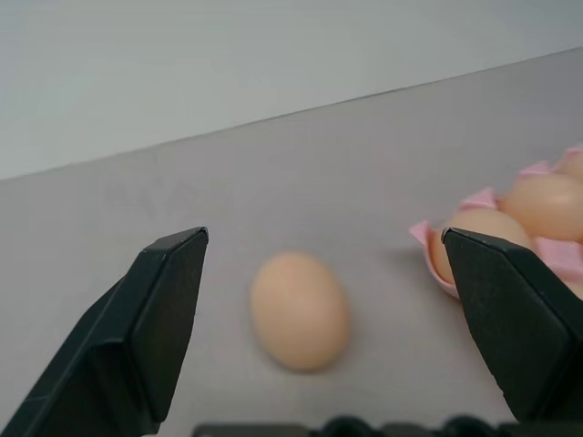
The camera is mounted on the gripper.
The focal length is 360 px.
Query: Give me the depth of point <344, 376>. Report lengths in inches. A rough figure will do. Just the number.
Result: 6
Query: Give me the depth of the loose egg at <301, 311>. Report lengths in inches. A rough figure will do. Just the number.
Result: 5
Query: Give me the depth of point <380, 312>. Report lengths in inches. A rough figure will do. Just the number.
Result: 6
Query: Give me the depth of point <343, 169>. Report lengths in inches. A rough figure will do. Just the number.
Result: 9
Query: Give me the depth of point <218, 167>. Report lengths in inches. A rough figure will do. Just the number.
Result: 9
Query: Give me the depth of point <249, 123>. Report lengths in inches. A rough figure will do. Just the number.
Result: 11
